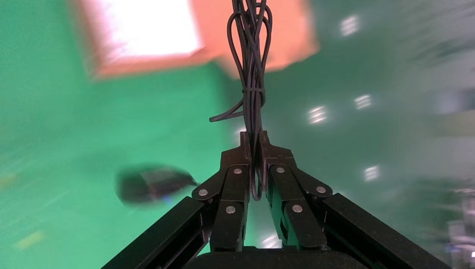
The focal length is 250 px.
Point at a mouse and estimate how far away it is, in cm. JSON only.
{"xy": [150, 184], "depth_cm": 38.8}
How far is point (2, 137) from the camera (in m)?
0.29
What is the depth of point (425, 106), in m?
0.87
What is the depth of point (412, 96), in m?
0.84
